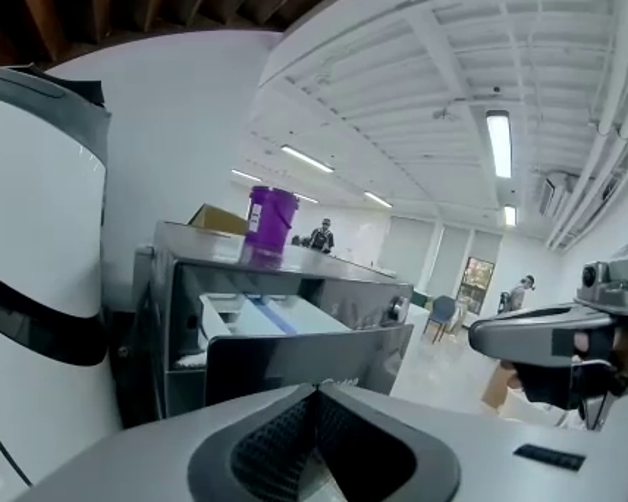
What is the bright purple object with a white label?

It is a purple bucket.

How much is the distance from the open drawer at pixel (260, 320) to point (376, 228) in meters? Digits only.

5.87

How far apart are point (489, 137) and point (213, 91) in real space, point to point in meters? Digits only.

2.89

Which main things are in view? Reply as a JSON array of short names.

["purple bucket", "brown box", "grey appliance", "open drawer", "chair", "window", "ceiling lights", "people", "gripper"]

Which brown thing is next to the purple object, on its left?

A brown box

